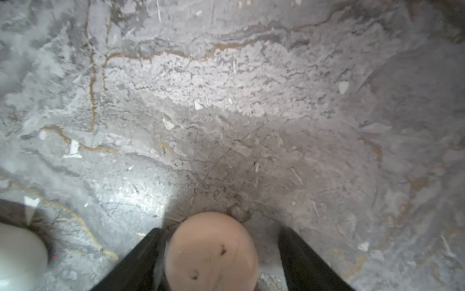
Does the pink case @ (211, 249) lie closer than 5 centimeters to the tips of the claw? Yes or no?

yes

